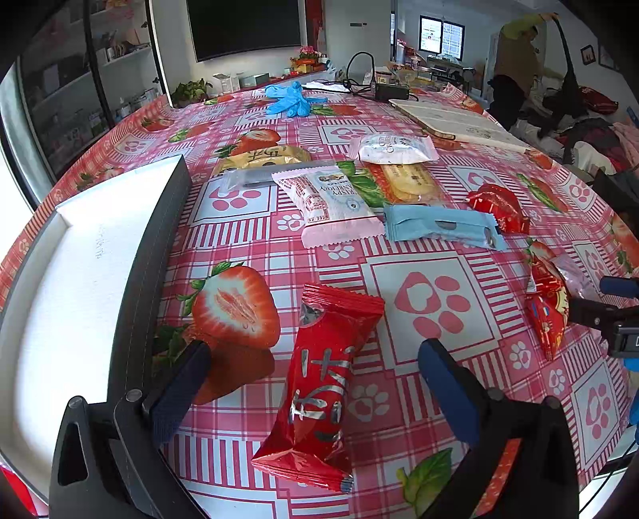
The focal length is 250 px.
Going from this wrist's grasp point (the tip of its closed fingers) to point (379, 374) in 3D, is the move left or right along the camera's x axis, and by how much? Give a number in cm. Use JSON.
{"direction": "right", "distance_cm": 3.1}

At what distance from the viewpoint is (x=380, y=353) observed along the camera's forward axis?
112 mm

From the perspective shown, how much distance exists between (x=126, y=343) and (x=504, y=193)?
272 millimetres

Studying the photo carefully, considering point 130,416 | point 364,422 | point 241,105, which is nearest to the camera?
point 130,416

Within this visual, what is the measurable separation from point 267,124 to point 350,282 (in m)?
0.293

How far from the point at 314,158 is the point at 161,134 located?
1.232 feet

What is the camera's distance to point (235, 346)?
11.7 centimetres

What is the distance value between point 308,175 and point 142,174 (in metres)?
0.169

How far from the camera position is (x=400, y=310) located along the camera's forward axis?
4.96 inches

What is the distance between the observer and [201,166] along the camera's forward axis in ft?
0.786

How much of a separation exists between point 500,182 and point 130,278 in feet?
1.137

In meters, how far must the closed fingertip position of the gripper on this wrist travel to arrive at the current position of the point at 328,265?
0.043

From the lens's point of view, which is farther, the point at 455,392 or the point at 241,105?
the point at 241,105

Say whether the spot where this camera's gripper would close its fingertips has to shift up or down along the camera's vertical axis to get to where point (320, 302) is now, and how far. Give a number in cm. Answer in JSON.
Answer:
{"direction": "up", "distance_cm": 2.1}

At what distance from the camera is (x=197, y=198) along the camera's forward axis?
0.199 m

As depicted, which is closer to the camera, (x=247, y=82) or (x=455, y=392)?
(x=455, y=392)

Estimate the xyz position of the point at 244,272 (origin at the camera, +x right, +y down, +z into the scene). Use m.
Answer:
(-0.042, 0.000, 0.146)

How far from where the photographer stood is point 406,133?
27.8 centimetres

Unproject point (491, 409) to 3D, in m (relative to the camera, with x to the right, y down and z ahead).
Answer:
(0.054, 0.042, 0.051)

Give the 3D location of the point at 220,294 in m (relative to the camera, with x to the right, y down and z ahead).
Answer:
(-0.055, 0.013, 0.137)

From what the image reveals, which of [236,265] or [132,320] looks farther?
[236,265]

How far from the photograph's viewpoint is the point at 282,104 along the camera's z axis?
34.2cm

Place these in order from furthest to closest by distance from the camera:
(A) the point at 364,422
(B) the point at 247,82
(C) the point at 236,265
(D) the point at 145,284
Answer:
(B) the point at 247,82, (C) the point at 236,265, (D) the point at 145,284, (A) the point at 364,422

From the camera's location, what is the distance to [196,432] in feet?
0.290

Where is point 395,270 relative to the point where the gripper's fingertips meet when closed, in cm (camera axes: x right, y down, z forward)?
(4.9, -3.6, 1.1)

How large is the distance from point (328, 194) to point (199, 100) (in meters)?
2.103

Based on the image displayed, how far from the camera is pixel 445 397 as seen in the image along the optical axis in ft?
0.242
